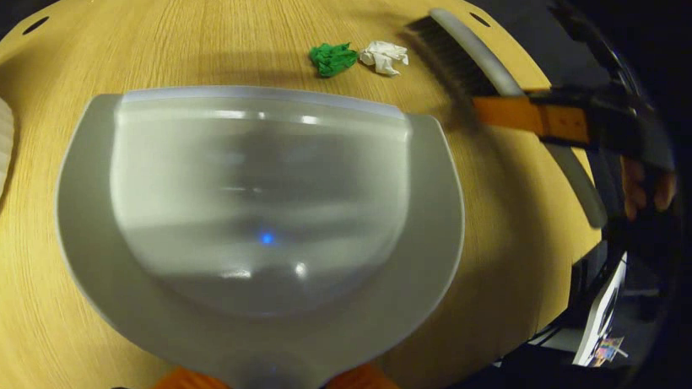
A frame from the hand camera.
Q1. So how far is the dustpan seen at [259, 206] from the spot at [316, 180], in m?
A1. approx 0.033 m

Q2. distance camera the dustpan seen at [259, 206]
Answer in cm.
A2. 12.8 cm, roughly.

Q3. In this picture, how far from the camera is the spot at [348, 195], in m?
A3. It's about 0.145 m away.

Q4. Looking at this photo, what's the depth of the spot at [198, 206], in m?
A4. 0.116 m or so.

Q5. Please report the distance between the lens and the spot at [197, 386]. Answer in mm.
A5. Looks like 61 mm.

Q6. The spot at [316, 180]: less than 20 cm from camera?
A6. yes

